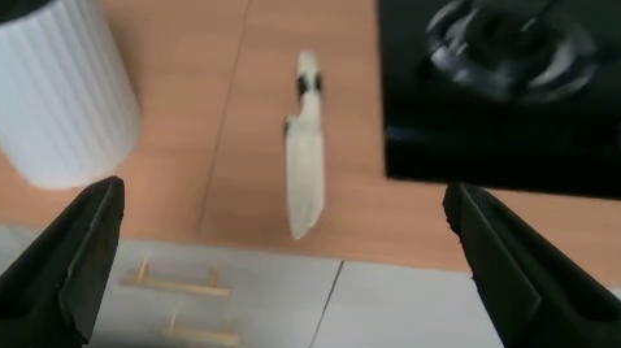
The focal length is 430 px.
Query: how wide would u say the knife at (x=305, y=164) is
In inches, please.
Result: 1.7
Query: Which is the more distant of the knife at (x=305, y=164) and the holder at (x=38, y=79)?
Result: knife
